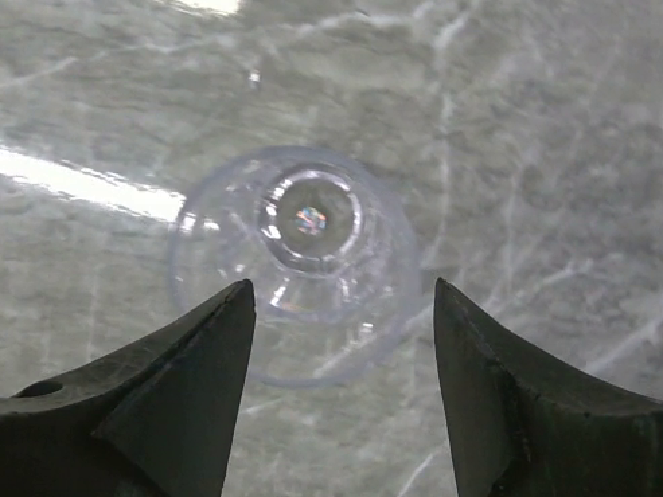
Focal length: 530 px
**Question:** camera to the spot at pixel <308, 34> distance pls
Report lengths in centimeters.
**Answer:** 23.8 centimeters.

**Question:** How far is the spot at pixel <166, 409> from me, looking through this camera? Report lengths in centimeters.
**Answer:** 8.5 centimeters.

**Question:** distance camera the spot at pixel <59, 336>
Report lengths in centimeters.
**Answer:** 28.8 centimeters.

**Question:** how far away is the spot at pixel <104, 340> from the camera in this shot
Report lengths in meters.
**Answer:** 0.288 meters.

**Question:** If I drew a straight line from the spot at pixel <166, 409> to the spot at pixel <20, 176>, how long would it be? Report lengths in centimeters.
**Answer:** 22.8 centimeters.

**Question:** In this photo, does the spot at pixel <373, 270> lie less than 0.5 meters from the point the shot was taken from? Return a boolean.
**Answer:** True

